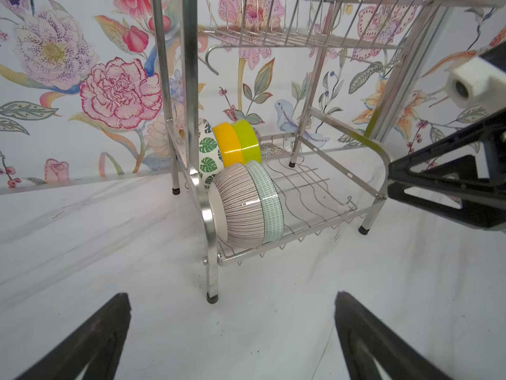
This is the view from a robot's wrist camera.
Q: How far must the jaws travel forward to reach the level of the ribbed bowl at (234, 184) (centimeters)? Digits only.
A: 16.7
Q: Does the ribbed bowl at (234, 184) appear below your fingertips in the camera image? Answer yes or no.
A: no
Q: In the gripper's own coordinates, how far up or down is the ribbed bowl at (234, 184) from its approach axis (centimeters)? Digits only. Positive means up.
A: -2.5
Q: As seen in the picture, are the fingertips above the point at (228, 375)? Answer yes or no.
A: yes
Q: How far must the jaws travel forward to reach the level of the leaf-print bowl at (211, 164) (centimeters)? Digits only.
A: 24.5
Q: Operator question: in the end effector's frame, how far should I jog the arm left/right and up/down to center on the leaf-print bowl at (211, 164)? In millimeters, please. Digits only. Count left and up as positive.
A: 29, -32
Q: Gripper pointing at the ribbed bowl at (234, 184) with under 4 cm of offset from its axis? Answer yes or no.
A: yes
